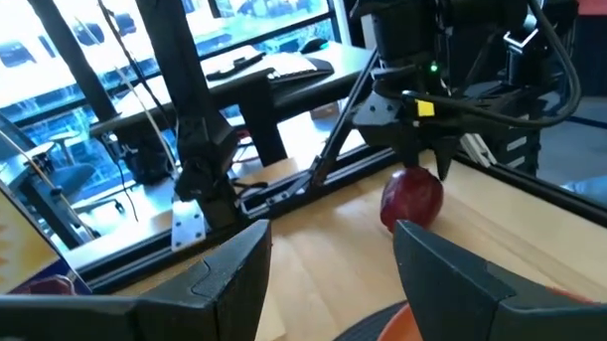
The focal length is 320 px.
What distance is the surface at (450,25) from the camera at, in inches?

11.9

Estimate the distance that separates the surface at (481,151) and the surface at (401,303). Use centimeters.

27.8

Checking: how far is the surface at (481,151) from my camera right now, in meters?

0.466

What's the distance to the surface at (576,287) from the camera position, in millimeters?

274

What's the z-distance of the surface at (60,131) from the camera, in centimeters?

252.0

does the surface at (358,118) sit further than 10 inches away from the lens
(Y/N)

Y

